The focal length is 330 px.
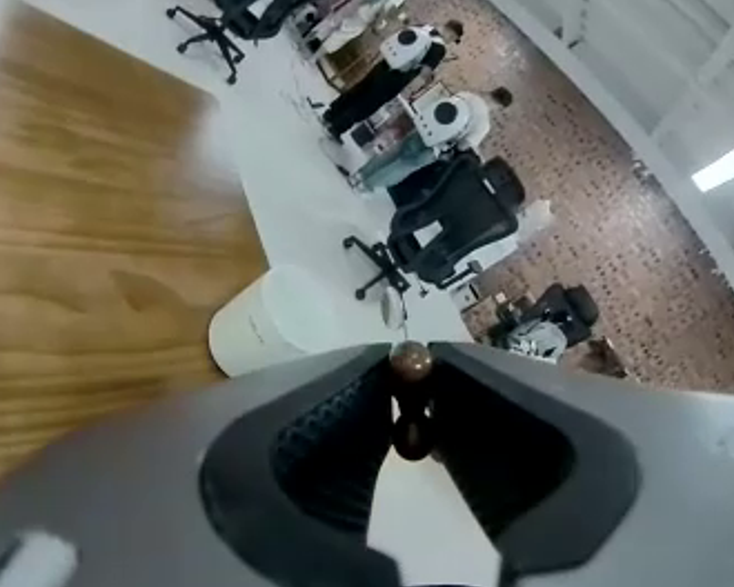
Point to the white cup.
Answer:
(276,321)

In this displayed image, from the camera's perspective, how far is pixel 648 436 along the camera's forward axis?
0.05m

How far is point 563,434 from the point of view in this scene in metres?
0.06

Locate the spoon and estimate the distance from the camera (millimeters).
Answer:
[410, 363], 108 millimeters

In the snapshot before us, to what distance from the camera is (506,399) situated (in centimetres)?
7.8

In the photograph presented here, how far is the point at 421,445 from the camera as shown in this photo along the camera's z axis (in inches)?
4.68
